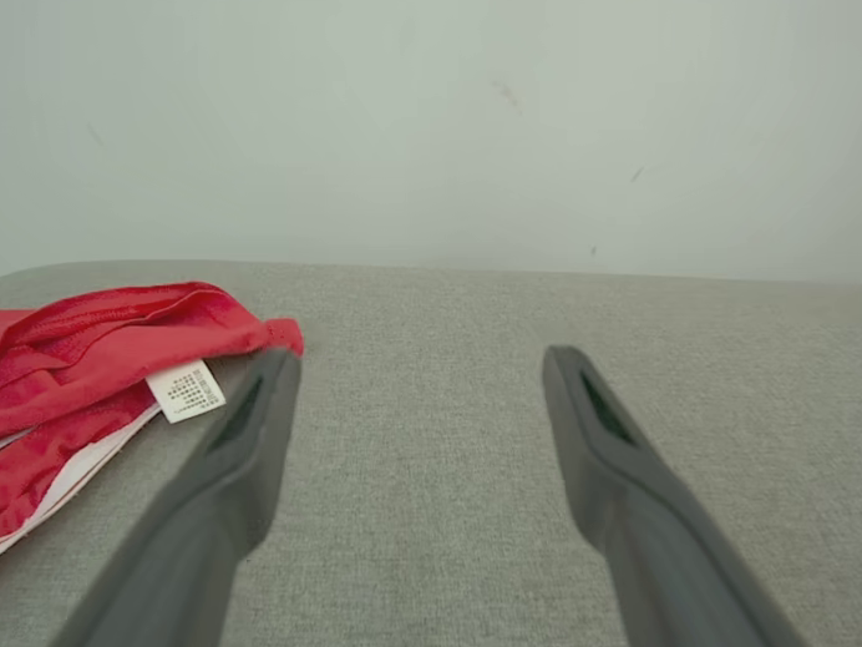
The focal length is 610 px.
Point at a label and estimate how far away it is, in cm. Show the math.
Position in the image: (186, 390)
Endpoints: (157, 401), (215, 380)
Size in pixels = √((215 − 157)² + (401 − 380)²) = 62 px
Physical size ≈ 2.7 cm
Depth = focal length × physical size ÷ size in pixels = 610 × 2.7 ÷ 62 = 26.6 cm
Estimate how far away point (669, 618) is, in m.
0.063
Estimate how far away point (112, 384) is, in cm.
26.6
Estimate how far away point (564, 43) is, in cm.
60.5
